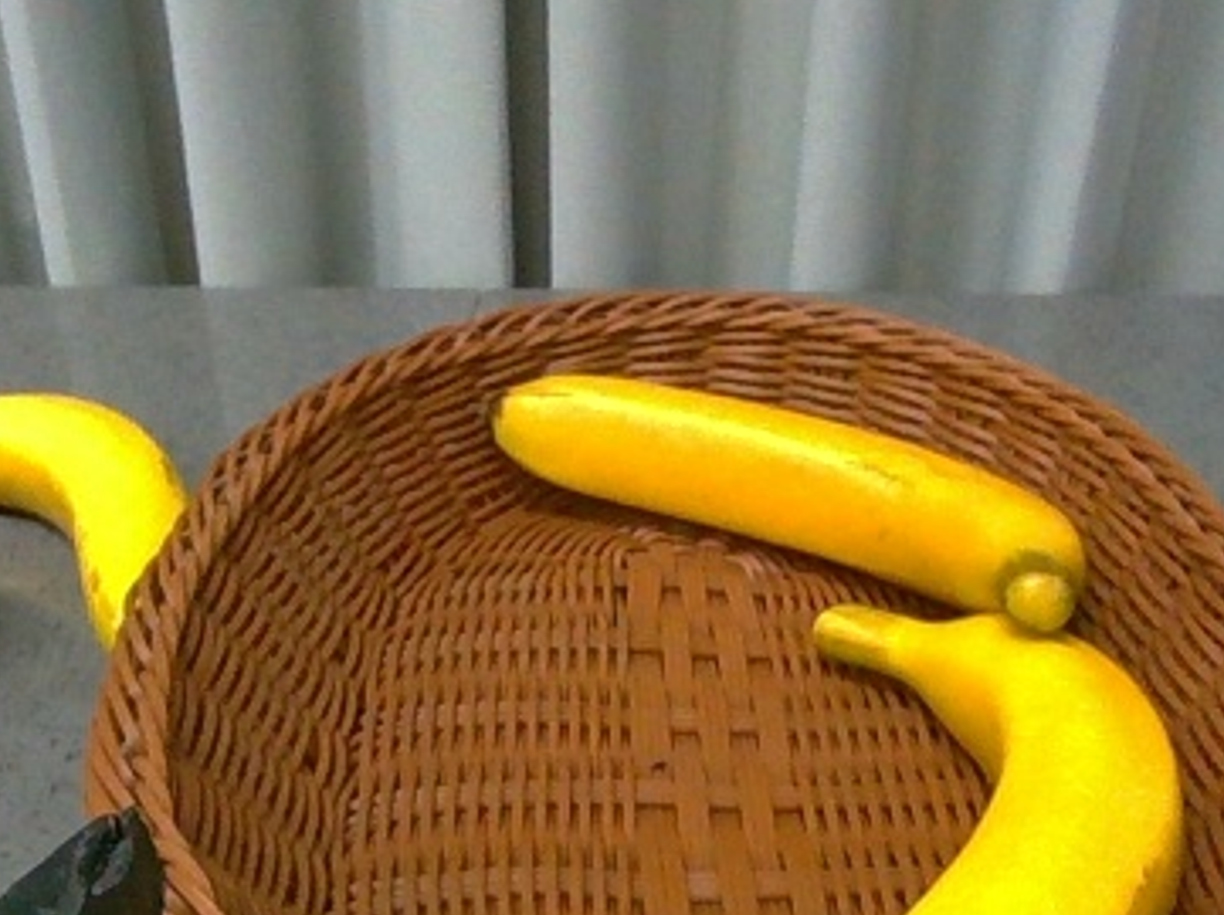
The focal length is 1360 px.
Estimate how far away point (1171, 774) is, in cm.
27.1
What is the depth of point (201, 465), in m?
0.49
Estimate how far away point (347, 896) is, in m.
0.28
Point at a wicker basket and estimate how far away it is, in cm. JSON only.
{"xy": [496, 764], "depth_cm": 32.4}
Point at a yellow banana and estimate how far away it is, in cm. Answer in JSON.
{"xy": [842, 493], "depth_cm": 37.2}
